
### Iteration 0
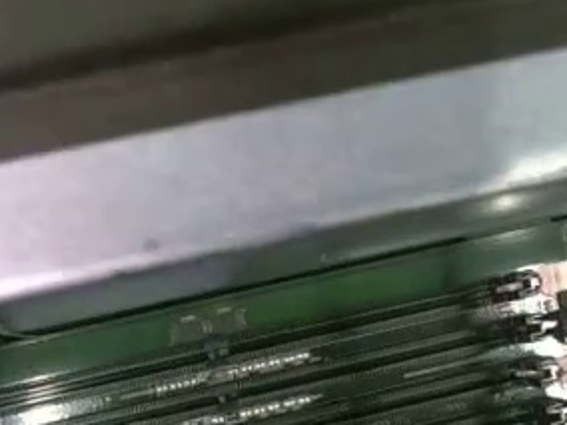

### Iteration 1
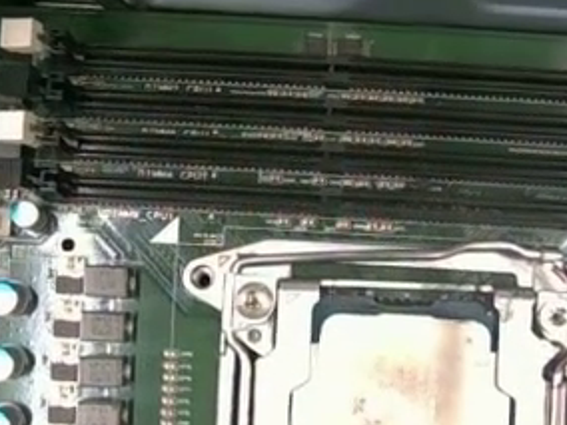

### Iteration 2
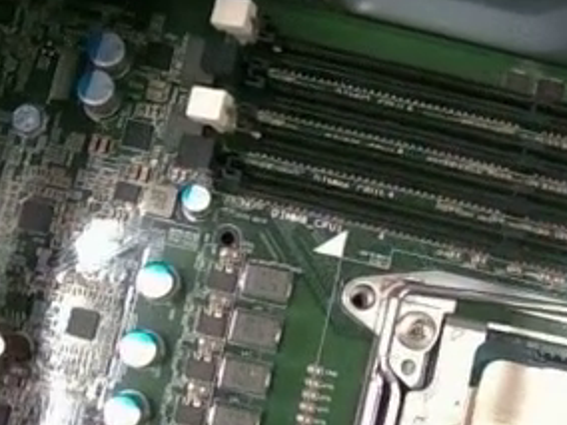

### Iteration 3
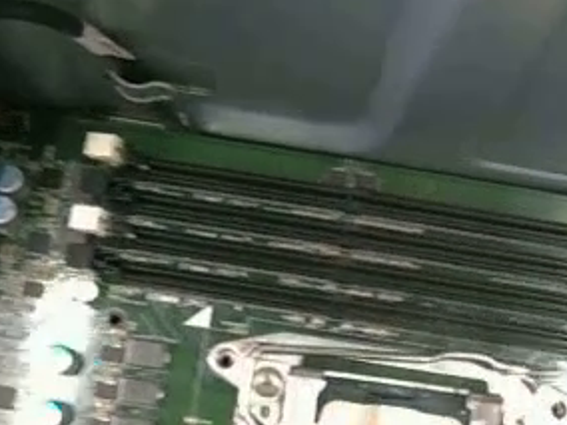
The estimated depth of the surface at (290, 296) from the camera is 8.8 in.
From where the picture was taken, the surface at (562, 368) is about 8.7 in away.
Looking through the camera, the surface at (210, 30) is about 7.4 in away.
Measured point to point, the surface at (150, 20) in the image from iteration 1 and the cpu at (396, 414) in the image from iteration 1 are 4.3 in apart.
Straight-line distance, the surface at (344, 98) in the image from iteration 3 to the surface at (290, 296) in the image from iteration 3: 2.2 in.
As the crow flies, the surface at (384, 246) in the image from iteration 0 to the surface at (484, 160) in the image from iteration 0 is 5.8 in.
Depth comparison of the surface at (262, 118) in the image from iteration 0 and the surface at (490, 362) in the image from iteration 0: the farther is the surface at (490, 362) in the image from iteration 0.
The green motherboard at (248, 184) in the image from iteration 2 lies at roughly 7.1 in from the camera.
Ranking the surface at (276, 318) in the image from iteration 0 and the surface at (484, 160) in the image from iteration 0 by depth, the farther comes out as the surface at (276, 318) in the image from iteration 0.
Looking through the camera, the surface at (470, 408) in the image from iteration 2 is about 6.6 in away.
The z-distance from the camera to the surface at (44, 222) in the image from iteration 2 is 7.1 in.
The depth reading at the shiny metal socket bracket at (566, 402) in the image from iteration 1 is 7.0 in.
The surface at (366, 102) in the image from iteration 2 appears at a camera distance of 7.3 in.
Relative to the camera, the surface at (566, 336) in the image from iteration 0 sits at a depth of 6.9 in.
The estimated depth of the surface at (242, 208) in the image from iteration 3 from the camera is 9.0 in.
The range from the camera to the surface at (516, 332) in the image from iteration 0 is 7.4 in.
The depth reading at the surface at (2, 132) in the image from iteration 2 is 7.2 in.
